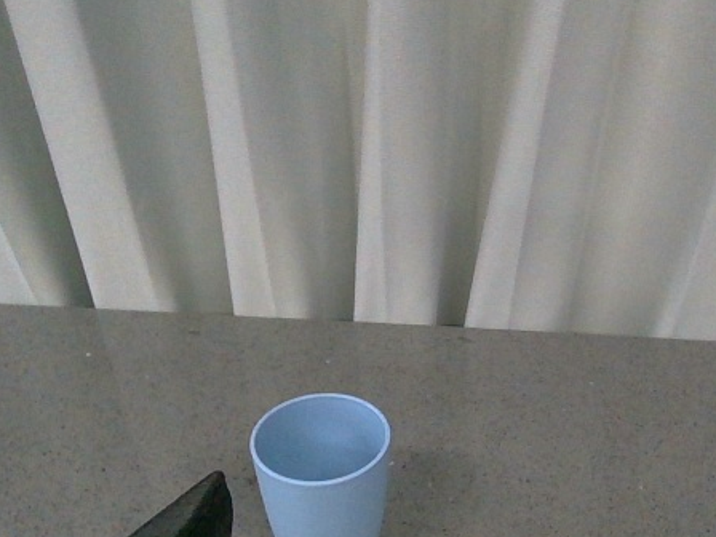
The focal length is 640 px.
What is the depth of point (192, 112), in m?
0.592
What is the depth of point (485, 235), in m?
0.614
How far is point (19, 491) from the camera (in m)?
0.461
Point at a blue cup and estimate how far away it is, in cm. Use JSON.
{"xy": [320, 446], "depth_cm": 40.9}
